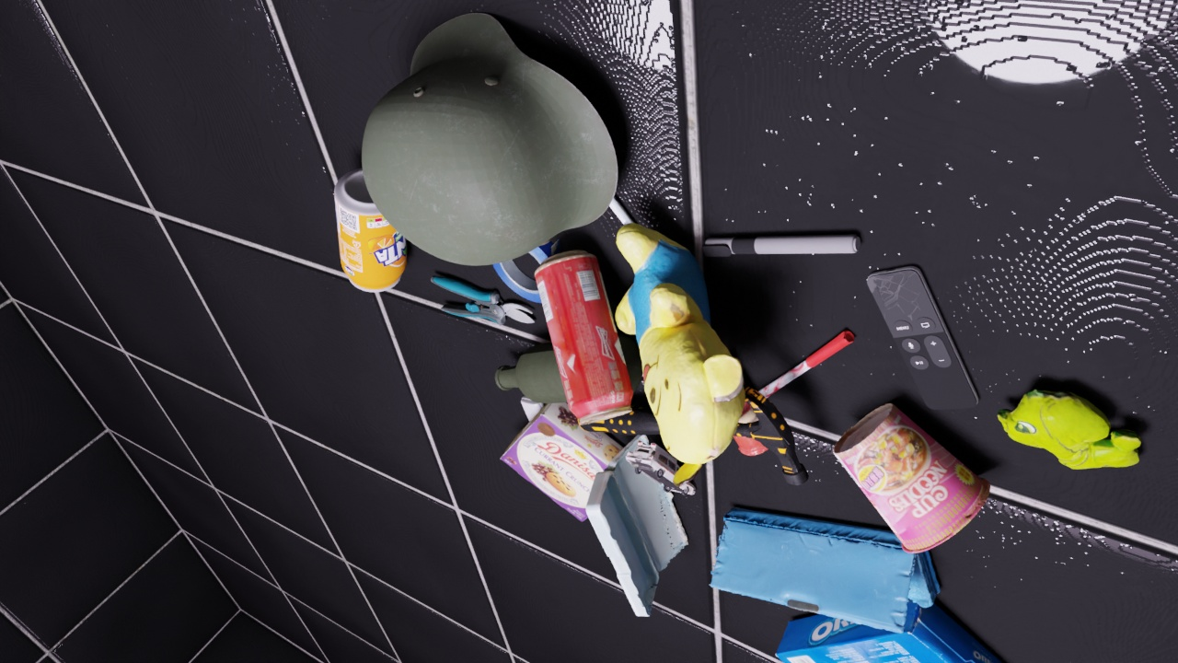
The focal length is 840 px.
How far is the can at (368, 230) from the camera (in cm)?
99.8
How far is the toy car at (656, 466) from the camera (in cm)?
100.9
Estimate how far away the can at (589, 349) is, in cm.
85.3
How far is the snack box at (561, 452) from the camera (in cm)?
110.4
